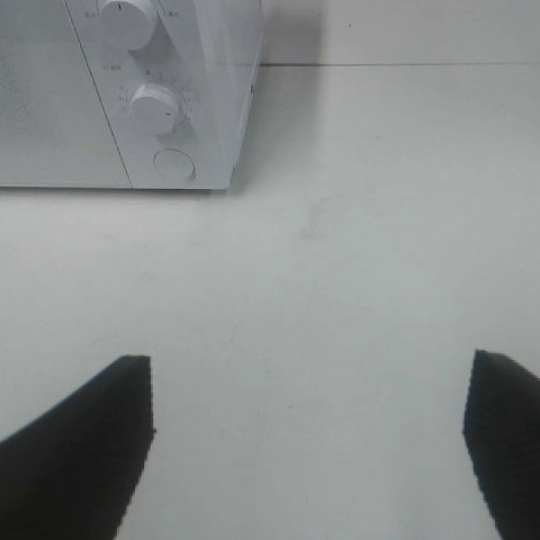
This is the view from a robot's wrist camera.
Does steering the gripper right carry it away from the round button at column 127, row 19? yep
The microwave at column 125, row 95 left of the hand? yep
